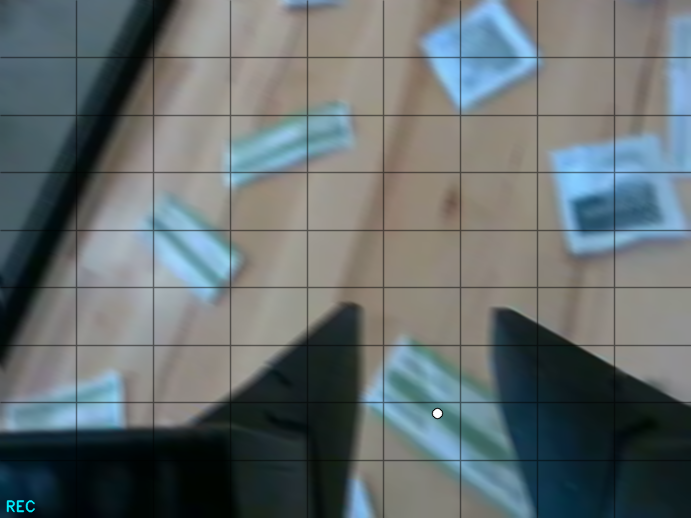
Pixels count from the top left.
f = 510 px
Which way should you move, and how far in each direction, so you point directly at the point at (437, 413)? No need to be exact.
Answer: 0.01 m right; 0.10 m down
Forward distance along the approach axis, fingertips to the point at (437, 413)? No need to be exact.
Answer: 0.10 m
